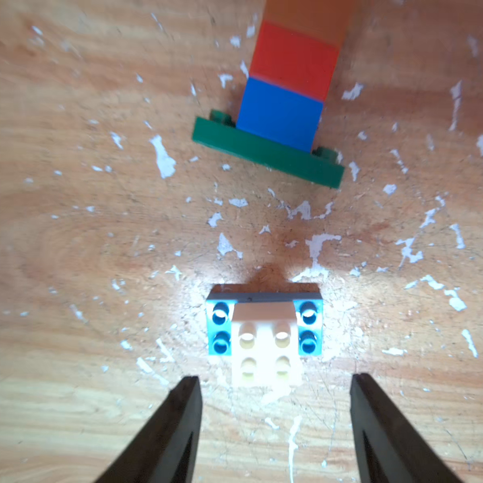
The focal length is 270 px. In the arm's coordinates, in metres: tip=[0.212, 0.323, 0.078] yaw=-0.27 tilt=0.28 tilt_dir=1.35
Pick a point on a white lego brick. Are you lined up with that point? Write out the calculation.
White lego brick: pixel (266, 351)
Where the gripper would land: (278, 339)
Offset right in the image: about -0.005 m
Offset up in the image: about -0.007 m
Image right, in the arm's axes = (cos(yaw), sin(yaw)) = (cos(-0.27), sin(-0.27)) = (0.964, -0.267)
Image up, in the arm's axes = (-sin(yaw), cos(yaw)) = (0.267, 0.964)
Move = offset right * image right + offset up * image up = -0.005 * (0.964, -0.267) + (-0.007) * (0.267, 0.964) = (-0.007, -0.005) m
New position = tip + move = (0.212, 0.323) + (-0.007, -0.005) = (0.205, 0.318) m
Distance to move = sqrt((-0.007)^2 + (-0.005)^2) = 0.009 m
Lined up (within 0.02 m)? 0.009 < 0.02, so yes
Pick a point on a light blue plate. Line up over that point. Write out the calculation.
Light blue plate: pixel (220, 329)
Where the gripper would land: (278, 339)
Offset right in the image: about -0.032 m
Offset up in the image: about -0.008 m (as if seen from straight overhead; perspective puts the point's pixel above the landing spot)
Image right, in the arm's axes = (cos(yaw), sin(yaw)) = (cos(-0.27), sin(-0.27)) = (0.964, -0.267)
Image up, in the arm's axes = (-sin(yaw), cos(yaw)) = (0.267, 0.964)
Move = offset right * image right + offset up * image up = -0.032 * (0.964, -0.267) + (-0.008) * (0.267, 0.964) = (-0.033, 0.001) m
New position = tip + move = (0.212, 0.323) + (-0.033, 0.001) = (0.179, 0.324) m
Distance to move = sqrt((-0.033)^2 + 0.001^2) = 0.033 m
Already lined up (within 0.02 m)? 0.033 >= 0.02, so no
